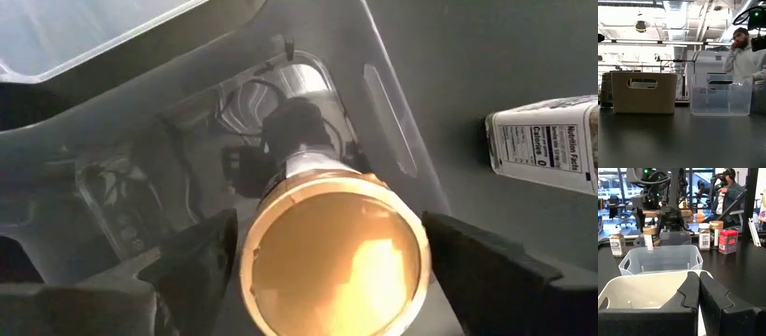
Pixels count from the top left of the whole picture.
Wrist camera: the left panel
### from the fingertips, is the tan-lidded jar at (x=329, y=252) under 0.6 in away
No

